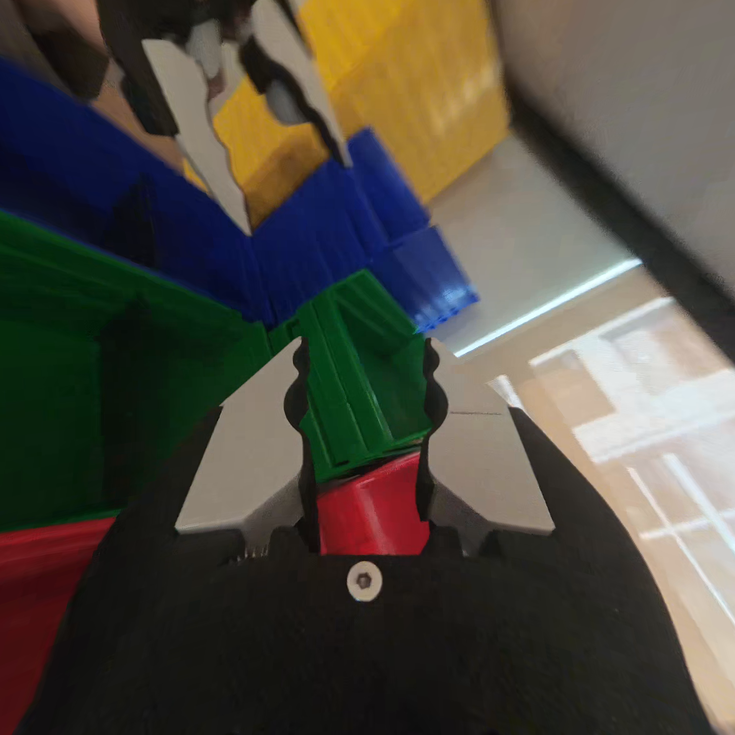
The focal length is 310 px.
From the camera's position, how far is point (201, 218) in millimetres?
478

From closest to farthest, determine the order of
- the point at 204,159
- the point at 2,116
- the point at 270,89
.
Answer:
the point at 204,159 → the point at 270,89 → the point at 2,116

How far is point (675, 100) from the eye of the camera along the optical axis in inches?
14.17

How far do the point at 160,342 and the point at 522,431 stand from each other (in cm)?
40.3

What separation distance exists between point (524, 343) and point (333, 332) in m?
0.442

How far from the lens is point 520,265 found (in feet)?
2.138

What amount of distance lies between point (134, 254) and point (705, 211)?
2.386 ft

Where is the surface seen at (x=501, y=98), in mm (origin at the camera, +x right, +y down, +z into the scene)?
(220, -441, 506)

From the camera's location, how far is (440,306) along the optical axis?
0.583 m

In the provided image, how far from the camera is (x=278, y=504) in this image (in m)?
0.067

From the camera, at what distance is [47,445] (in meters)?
0.246

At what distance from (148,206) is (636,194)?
734 millimetres

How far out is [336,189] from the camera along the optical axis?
447 mm

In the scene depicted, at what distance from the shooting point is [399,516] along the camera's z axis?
0.456 metres

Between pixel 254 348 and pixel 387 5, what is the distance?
0.454 metres

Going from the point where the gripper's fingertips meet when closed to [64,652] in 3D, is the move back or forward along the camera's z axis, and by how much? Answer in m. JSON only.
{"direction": "back", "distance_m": 0.107}

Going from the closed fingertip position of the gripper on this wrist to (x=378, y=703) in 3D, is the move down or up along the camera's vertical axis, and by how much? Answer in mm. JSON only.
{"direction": "down", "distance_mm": 56}

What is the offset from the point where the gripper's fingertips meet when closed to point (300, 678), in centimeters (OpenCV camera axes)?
(-0.8, 5.5, -11.3)

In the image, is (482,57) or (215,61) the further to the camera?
(482,57)

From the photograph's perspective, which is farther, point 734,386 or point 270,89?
point 734,386

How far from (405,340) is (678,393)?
451mm

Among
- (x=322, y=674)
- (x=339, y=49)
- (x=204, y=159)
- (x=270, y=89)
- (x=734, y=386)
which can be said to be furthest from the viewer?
(x=734, y=386)

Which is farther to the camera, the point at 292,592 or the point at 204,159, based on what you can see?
the point at 204,159

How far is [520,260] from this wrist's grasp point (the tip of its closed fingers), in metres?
0.633

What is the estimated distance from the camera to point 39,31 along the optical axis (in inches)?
9.35

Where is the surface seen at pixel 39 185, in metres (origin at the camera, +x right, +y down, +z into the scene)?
(-0.376, -0.209, 0.353)

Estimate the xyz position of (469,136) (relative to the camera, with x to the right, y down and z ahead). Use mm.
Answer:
(181, -408, 546)
